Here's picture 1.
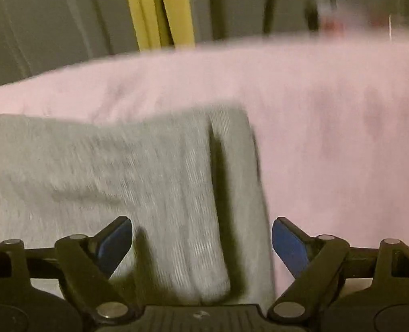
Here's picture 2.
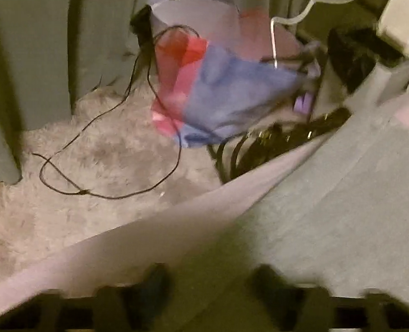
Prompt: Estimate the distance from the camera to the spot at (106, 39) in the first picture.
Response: 108.1cm

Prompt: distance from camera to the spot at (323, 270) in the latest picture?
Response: 14.5cm

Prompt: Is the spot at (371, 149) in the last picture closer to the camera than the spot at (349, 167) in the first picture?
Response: yes

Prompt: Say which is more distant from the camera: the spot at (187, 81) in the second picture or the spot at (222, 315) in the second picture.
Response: the spot at (187, 81) in the second picture

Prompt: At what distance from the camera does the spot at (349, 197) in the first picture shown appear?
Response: 23.5cm

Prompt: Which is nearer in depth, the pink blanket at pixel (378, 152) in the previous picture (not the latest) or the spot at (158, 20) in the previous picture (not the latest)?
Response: the pink blanket at pixel (378, 152) in the previous picture (not the latest)

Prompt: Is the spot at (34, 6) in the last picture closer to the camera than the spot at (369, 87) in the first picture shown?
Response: no

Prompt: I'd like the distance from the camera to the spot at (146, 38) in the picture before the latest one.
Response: 107.2cm

